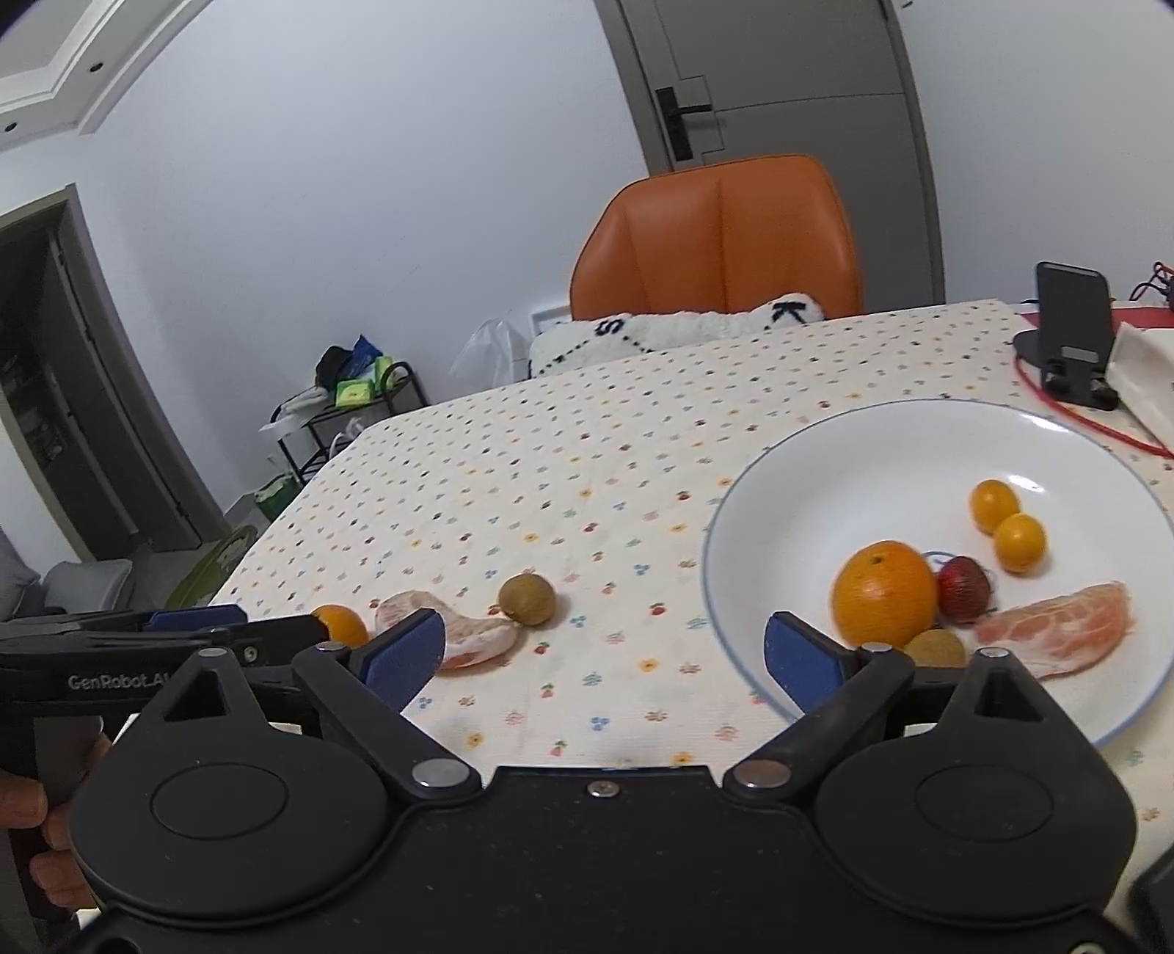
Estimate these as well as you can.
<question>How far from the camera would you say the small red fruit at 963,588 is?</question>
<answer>approx. 6.6 inches</answer>
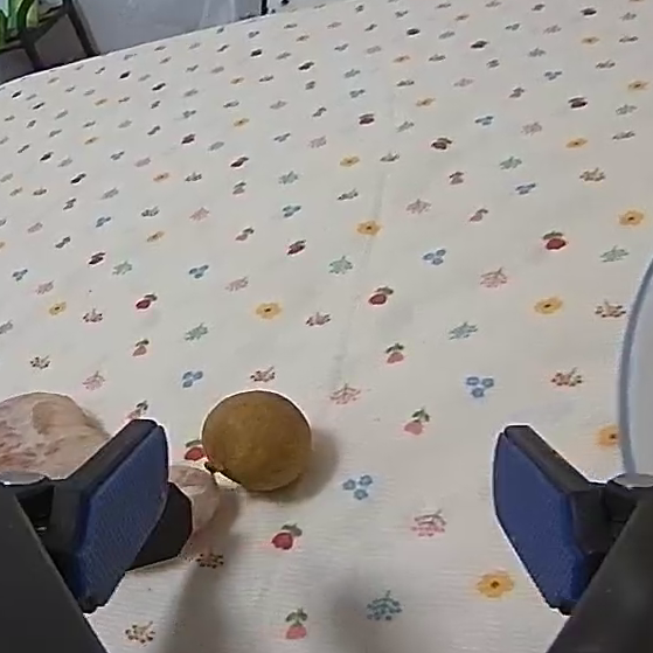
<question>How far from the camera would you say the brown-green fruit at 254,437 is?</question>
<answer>approx. 8.2 inches</answer>
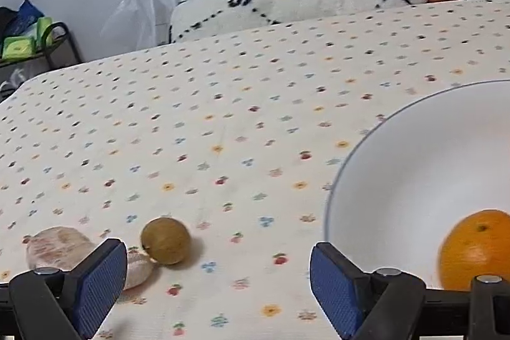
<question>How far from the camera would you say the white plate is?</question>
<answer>approx. 9.1 inches</answer>
